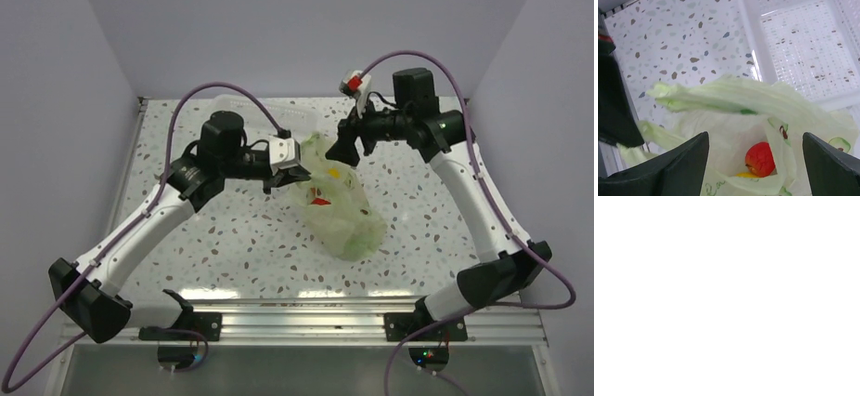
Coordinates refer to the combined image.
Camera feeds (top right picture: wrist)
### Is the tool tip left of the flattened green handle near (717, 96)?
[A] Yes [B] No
[B]

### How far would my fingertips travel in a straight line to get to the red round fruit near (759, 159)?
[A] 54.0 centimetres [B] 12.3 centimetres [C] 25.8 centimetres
[C]

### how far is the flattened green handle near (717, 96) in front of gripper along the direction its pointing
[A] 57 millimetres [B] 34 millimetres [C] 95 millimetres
[A]

